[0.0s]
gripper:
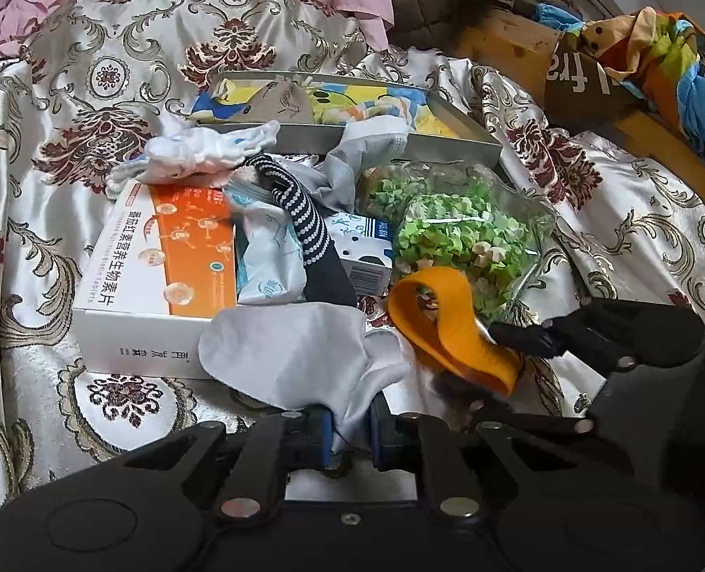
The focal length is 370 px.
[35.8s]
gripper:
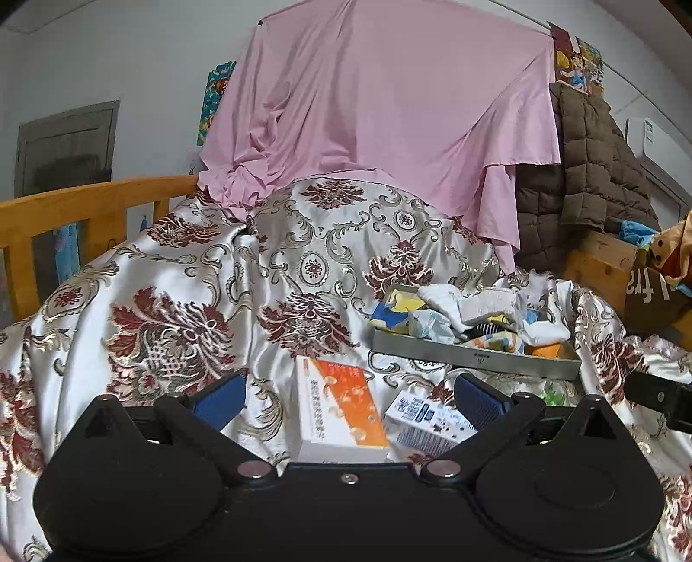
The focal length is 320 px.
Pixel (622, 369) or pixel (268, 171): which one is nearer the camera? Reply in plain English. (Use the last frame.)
That would be pixel (622, 369).
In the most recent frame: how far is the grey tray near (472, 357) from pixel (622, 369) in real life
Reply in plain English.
My estimate is 294 mm.
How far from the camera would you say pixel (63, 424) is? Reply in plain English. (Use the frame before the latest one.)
The camera is 112 mm from pixel (63, 424).
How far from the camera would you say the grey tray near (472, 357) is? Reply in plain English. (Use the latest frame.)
It's 448 mm away.
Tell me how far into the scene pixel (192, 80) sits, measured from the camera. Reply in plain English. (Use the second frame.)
The depth is 1003 mm.
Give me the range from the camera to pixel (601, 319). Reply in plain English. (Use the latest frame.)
Pixel (601, 319) sits about 534 mm away.
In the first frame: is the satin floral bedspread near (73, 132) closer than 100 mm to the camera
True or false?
False
